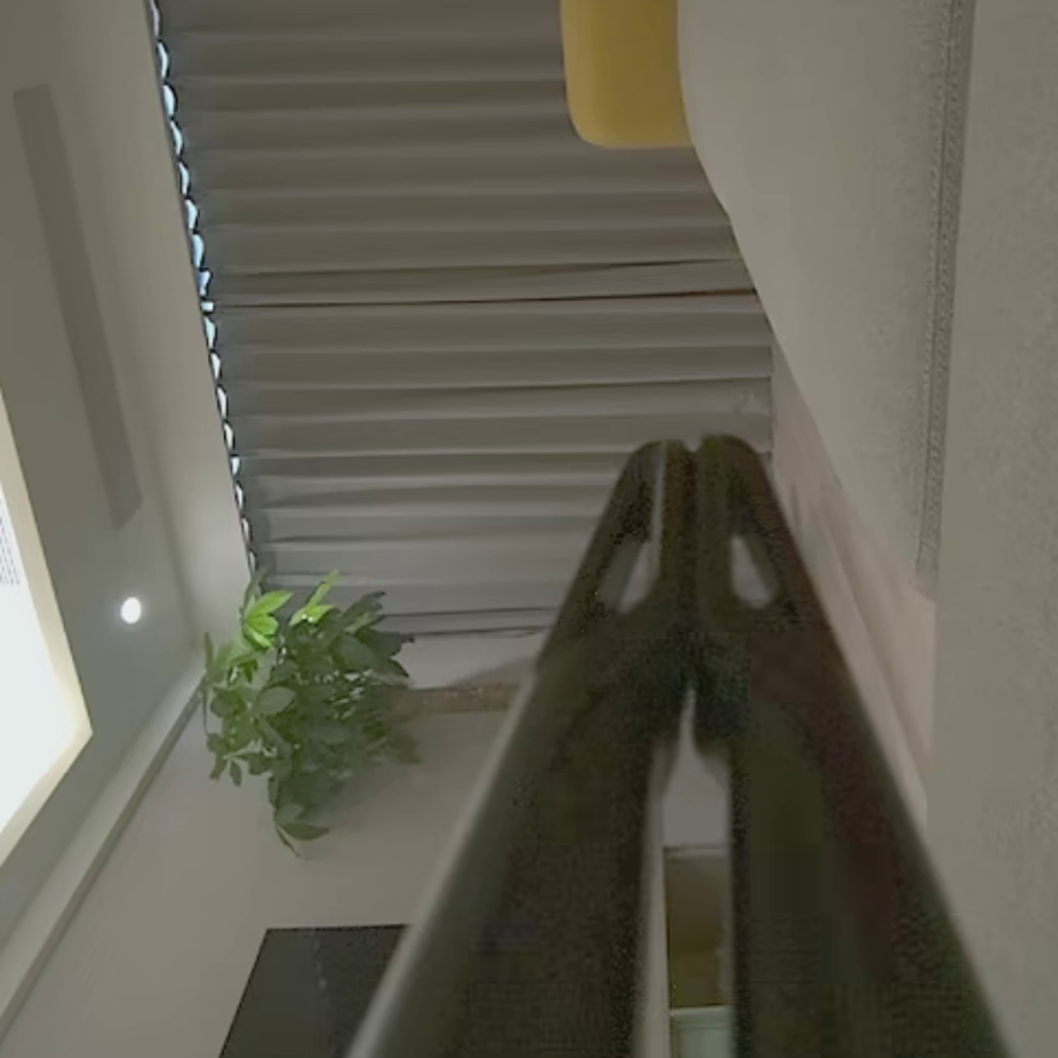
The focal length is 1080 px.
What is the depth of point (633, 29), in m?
2.71
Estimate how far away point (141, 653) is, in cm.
388.4
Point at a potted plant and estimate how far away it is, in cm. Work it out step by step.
Location: (304, 679)
Edges: (296, 611), (320, 833)
Span in the image = sqrt((320 - 296)^2 + (833 - 611)^2) = 223 px
Real span ≈ 70.0 cm
Distance from the camera = focal length * real span / span in the image = 1080 * 70.0 / 223 = 339.0 cm
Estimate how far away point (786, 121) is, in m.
0.86
